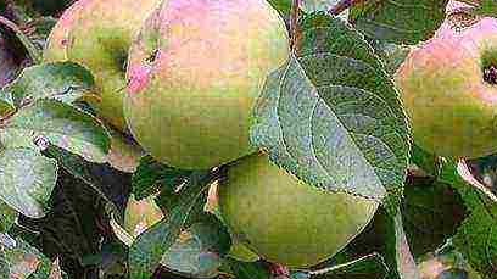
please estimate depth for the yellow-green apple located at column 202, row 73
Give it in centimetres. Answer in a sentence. In camera coordinates, the yellow-green apple located at column 202, row 73 has a depth of 57.4 centimetres.
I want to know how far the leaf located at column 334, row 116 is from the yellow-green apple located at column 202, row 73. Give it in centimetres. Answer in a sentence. The distance separating the leaf located at column 334, row 116 and the yellow-green apple located at column 202, row 73 is roughly 5.3 centimetres.
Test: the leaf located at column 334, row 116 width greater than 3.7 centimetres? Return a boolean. True
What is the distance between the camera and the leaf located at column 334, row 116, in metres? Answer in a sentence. In this image, the depth of the leaf located at column 334, row 116 is roughly 0.559 metres.
